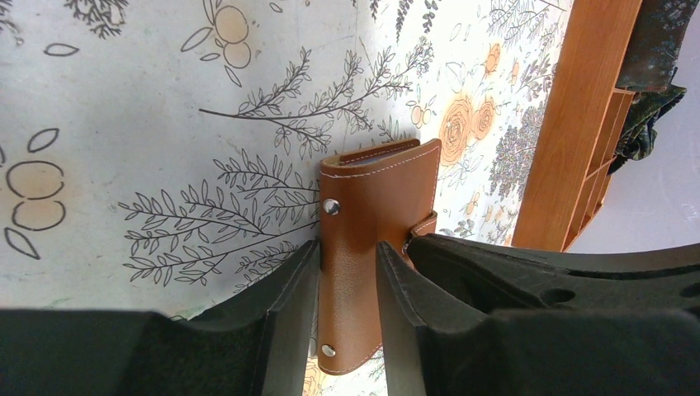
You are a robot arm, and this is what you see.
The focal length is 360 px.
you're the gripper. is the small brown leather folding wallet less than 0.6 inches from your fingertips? No
